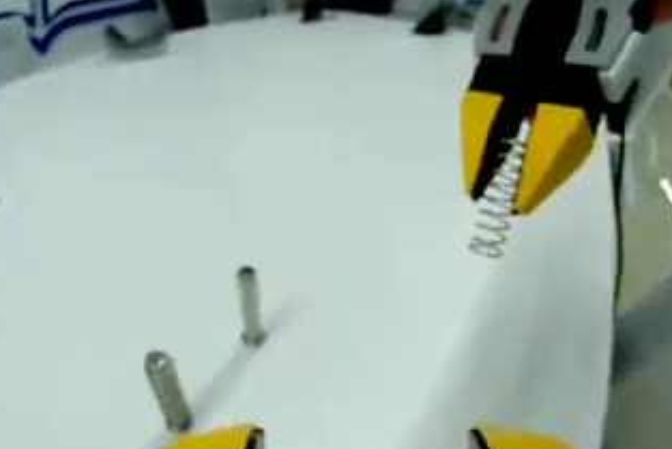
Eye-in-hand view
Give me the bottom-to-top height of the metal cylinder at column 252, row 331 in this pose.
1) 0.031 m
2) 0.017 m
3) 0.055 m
3
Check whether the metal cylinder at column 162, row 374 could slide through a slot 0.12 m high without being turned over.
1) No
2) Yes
2
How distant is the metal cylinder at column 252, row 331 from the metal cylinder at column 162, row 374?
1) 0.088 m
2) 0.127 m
1
